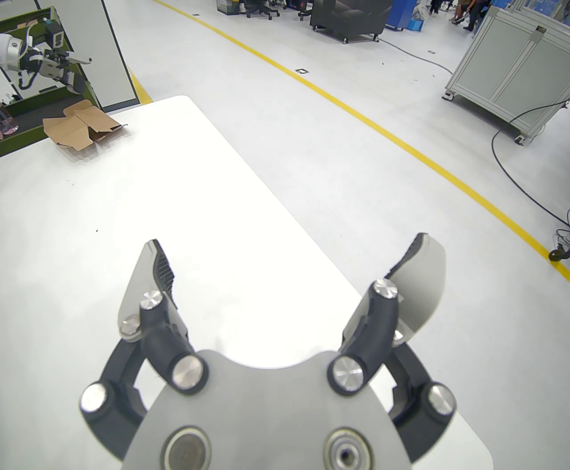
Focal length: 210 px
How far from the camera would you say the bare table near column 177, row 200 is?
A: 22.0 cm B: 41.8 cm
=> B
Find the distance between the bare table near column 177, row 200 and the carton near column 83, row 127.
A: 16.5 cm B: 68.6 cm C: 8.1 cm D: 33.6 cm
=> D
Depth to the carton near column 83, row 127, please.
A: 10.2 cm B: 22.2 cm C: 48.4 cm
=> C
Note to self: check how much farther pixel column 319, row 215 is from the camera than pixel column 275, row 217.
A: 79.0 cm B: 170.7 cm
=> A
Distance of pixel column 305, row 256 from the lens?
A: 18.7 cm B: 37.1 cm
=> B
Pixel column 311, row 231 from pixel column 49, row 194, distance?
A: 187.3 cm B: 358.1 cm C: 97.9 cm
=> C
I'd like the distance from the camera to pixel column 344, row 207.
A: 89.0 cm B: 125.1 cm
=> B
